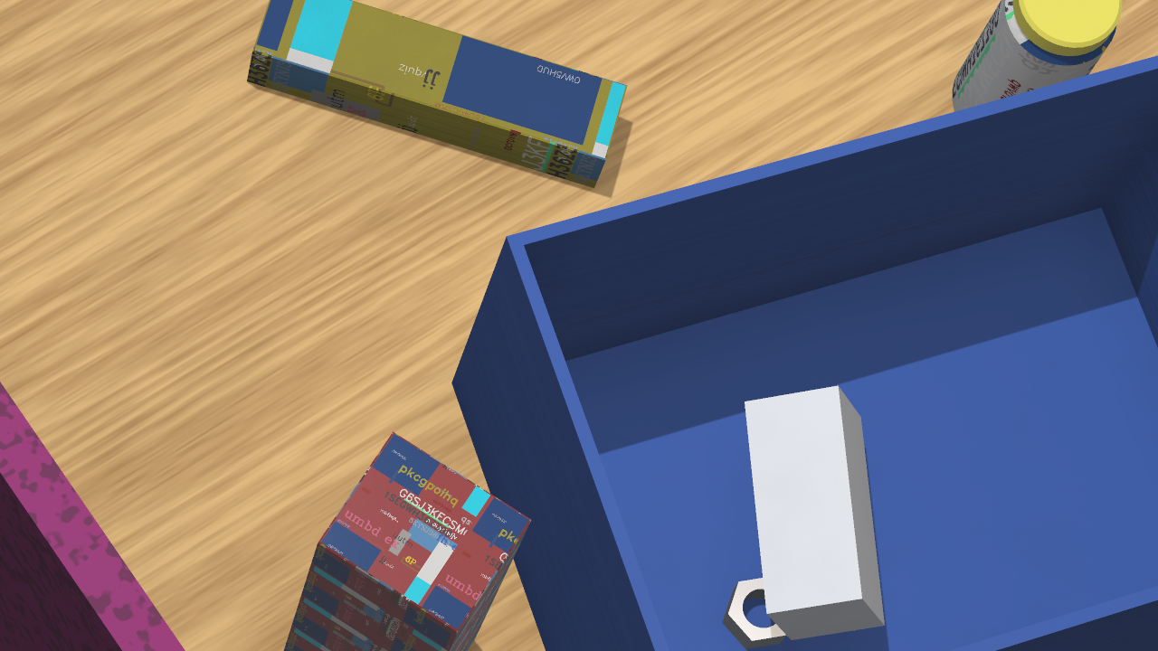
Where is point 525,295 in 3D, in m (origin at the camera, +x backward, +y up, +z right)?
(-1.989, 0.014, -0.026)

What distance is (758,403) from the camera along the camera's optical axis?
214.5cm

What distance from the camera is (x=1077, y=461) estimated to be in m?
2.232

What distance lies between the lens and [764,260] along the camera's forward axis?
215.8 centimetres

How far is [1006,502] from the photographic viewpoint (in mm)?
2218

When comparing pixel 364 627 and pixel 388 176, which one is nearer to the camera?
pixel 364 627

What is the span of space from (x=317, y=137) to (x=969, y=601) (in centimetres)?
42.4

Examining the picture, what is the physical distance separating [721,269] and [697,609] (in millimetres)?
178

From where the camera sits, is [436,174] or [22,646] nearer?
[22,646]

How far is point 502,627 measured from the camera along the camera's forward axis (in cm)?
215.8

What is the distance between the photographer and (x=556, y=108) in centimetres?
221.3

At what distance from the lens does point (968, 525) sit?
2211 mm

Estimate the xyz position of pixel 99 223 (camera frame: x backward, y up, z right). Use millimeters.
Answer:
(-2198, 53, -252)

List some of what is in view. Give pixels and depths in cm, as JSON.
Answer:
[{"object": "nut", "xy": [741, 623], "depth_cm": 215.7}]

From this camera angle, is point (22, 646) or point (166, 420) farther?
point (166, 420)

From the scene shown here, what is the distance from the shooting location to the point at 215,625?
2.136m

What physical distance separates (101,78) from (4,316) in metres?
0.144

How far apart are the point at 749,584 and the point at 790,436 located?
8.5 centimetres
